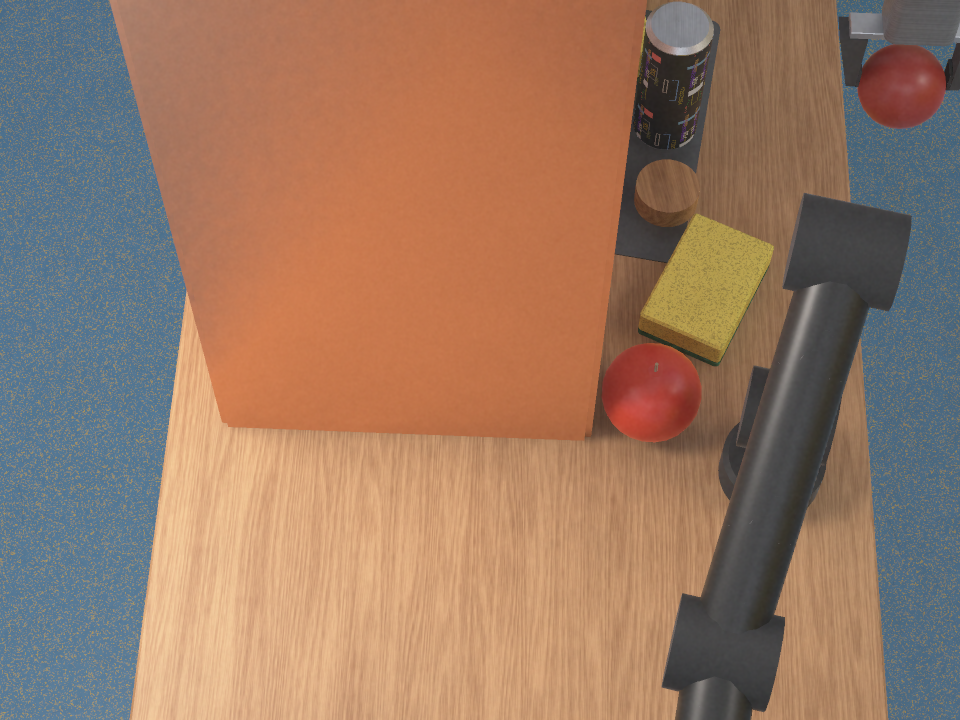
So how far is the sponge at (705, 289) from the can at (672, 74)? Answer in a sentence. From the sponge at (705, 289) to the can at (672, 74) it is 0.17 m.
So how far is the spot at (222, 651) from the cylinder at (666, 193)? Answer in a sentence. From the spot at (222, 651) to the cylinder at (666, 193) it is 0.51 m.
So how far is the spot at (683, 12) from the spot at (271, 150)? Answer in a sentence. From the spot at (683, 12) to the spot at (271, 150) it is 0.47 m.
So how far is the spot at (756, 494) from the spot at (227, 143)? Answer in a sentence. From the spot at (756, 494) to the spot at (227, 143) it is 0.37 m.
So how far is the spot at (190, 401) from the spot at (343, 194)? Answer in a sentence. From the spot at (190, 401) to the spot at (343, 194) it is 0.36 m.
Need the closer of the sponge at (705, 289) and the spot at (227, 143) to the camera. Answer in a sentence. Out of the sponge at (705, 289) and the spot at (227, 143), closest to the camera is the spot at (227, 143).
